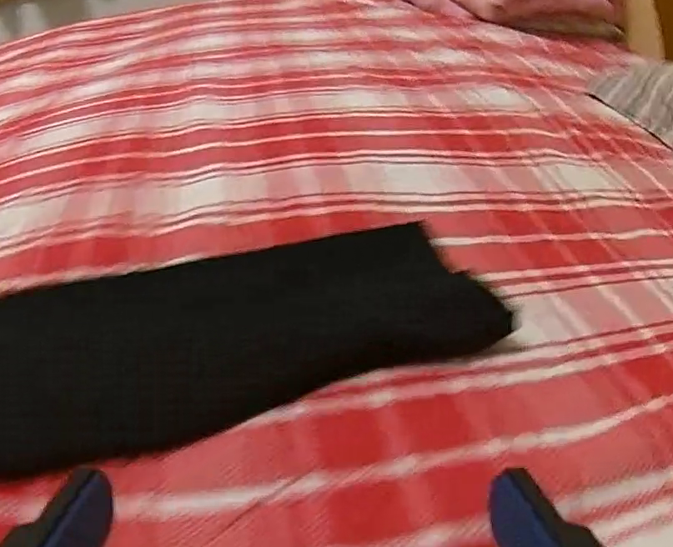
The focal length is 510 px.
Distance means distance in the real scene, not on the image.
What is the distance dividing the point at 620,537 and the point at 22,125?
710 millimetres

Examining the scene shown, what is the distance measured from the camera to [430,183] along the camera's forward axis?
0.409m

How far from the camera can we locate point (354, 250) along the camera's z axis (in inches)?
13.06

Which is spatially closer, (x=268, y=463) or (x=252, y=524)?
(x=252, y=524)

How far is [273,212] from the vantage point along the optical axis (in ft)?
1.223

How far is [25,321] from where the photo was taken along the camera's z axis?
0.914 feet

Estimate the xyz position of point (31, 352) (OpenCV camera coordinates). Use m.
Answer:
(-0.179, 0.043, 0.260)

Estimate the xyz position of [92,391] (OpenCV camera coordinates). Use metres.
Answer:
(-0.127, 0.060, 0.240)

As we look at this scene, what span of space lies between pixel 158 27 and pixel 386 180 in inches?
31.11

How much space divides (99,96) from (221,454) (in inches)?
22.18

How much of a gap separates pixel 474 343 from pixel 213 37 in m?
0.762

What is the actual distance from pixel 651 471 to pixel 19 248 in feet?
1.417

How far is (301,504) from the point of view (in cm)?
19.3

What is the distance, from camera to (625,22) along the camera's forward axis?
927mm

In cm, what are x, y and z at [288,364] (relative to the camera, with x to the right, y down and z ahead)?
(-2.3, 4.5, 24.8)

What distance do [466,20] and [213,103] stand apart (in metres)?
0.582

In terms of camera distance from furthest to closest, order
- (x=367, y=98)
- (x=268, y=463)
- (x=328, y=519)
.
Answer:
(x=367, y=98)
(x=268, y=463)
(x=328, y=519)

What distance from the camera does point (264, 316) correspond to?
0.281m

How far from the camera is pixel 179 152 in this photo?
1.484 feet

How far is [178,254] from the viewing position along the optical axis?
13.13 inches

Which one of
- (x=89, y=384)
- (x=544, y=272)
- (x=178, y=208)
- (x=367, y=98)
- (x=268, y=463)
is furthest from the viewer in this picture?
(x=367, y=98)

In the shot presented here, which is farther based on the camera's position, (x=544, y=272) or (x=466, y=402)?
(x=544, y=272)

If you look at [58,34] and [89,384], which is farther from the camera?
[58,34]
